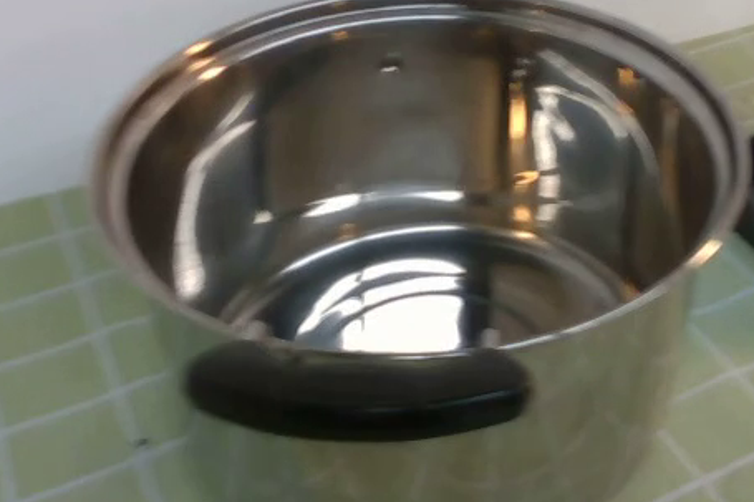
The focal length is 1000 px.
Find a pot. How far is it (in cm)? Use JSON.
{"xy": [415, 217], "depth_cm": 51.5}
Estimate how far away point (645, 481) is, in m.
0.41
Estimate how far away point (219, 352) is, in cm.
24.9
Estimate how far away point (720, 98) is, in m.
0.39
